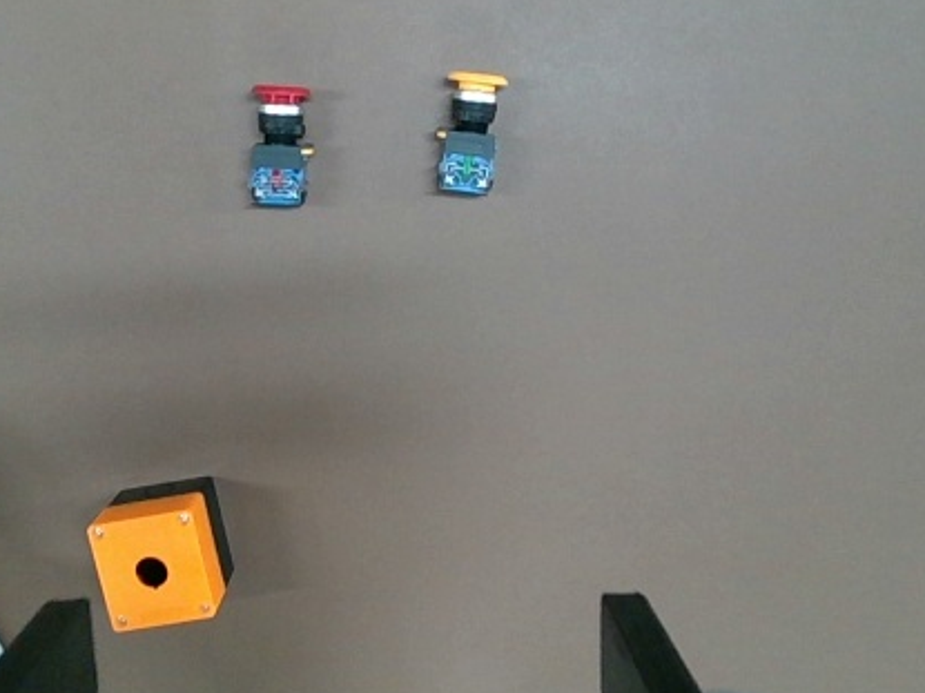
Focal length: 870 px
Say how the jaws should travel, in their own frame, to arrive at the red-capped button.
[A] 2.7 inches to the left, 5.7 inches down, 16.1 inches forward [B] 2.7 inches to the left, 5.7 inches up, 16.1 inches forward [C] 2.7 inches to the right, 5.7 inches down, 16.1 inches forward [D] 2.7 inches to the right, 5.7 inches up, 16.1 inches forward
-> [B]
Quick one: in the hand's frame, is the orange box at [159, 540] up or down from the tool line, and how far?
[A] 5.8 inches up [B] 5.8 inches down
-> [B]
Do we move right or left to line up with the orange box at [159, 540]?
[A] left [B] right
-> [A]
